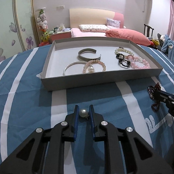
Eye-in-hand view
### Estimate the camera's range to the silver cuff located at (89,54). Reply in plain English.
9.1 inches.

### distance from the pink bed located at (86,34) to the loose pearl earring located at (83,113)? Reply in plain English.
Just about 60.6 inches.

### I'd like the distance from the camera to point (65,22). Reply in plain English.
The depth is 59.1 inches.

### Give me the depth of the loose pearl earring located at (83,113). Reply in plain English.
About 4.5 inches from the camera.

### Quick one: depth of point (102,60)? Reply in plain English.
Maybe 8.4 inches.

